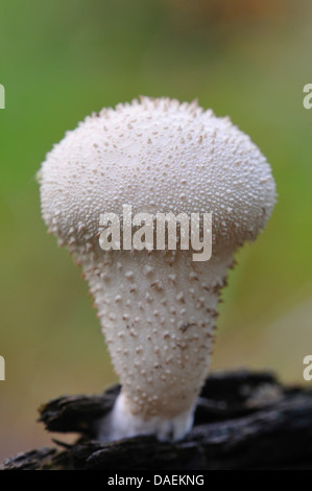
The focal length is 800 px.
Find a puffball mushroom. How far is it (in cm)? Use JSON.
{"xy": [156, 279], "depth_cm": 13.1}
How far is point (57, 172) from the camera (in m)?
0.13
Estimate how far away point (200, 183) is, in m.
0.13
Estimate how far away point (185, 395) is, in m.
0.14
